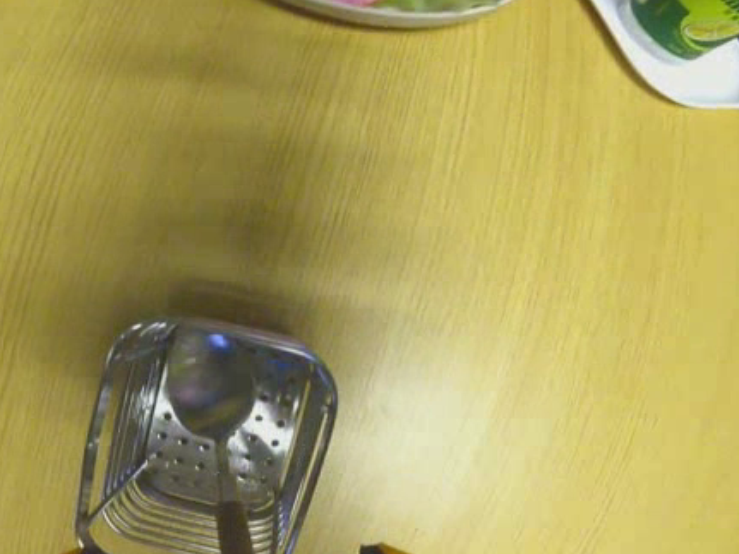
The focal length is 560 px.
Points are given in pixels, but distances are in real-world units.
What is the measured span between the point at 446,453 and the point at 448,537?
56 millimetres

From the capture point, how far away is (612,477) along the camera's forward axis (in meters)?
0.285

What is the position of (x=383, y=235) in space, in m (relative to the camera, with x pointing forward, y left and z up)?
(0.276, -0.007, 0.023)

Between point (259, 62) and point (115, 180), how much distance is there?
105mm

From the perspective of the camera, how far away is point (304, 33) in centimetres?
28.4

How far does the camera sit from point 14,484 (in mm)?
238

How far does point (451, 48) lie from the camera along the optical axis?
29.3 cm

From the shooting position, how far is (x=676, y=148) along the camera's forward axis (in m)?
0.306

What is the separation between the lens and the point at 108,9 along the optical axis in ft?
0.893

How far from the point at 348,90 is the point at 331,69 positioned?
1.7cm

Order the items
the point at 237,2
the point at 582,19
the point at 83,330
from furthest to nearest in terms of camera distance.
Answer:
the point at 582,19, the point at 237,2, the point at 83,330

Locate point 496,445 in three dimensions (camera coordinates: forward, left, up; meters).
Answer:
(0.275, -0.069, -0.096)

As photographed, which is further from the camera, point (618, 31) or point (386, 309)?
point (618, 31)

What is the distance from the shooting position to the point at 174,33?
27.5cm

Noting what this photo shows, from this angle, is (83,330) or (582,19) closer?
(83,330)

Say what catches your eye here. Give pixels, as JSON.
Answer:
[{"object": "holder", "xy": [206, 451]}]

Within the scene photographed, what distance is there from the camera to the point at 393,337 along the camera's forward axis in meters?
0.272

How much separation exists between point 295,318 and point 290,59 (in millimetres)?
158
